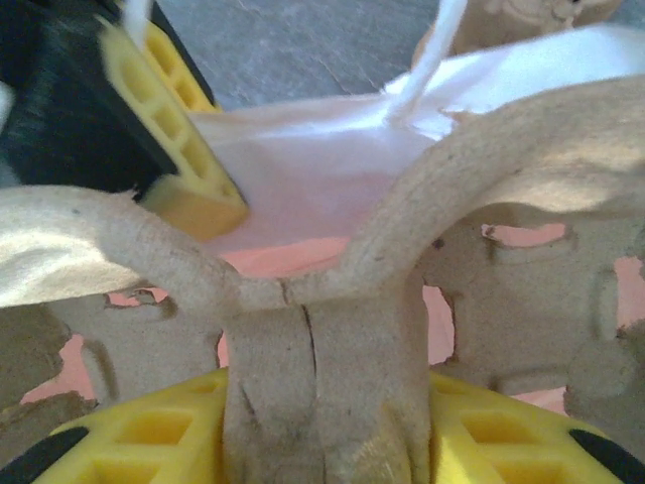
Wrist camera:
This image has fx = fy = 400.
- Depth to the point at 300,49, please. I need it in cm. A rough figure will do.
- 40 cm
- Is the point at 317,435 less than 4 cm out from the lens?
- no
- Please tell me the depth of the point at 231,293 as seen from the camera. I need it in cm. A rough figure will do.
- 6 cm
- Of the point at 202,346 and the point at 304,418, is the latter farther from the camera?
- no
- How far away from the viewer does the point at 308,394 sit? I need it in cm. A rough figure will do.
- 6 cm
